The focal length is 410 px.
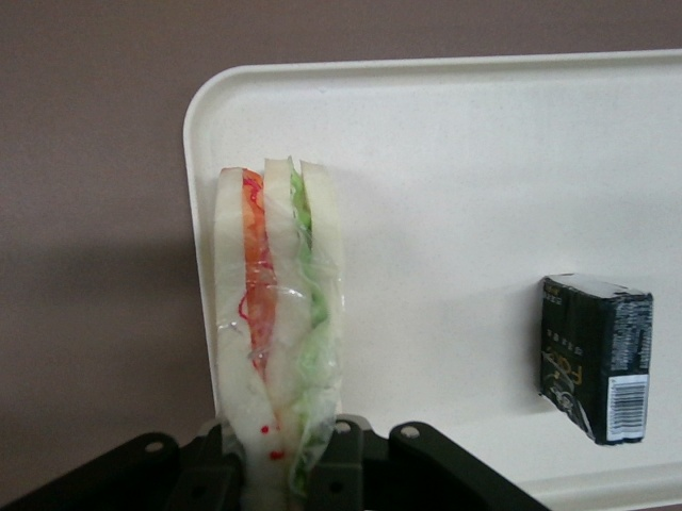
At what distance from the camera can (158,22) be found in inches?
8.15

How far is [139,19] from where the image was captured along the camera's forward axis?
20.6 centimetres

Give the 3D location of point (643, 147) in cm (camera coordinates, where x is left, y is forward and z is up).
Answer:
(-17.1, 23.4, 6.5)

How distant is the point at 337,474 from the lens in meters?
0.090

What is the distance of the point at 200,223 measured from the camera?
8.55 inches

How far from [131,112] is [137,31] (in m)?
0.040

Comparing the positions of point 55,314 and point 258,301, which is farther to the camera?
point 55,314

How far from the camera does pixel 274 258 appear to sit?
0.110 metres

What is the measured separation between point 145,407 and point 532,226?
24.2 cm

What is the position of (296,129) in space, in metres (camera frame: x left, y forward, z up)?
(0.025, 0.217, 0.069)

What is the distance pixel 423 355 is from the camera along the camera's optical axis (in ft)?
0.783

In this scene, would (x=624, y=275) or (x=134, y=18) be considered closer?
(x=134, y=18)

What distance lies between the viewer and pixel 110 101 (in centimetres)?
21.0

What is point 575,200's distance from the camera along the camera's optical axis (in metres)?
0.234

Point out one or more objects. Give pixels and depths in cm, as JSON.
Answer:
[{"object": "sandwich", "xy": [277, 309], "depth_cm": 10.6}, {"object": "cream tray", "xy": [480, 160], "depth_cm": 22.7}]

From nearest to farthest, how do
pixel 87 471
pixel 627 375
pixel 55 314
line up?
pixel 87 471
pixel 627 375
pixel 55 314

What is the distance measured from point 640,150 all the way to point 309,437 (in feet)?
0.805

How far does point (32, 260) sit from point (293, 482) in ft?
0.654
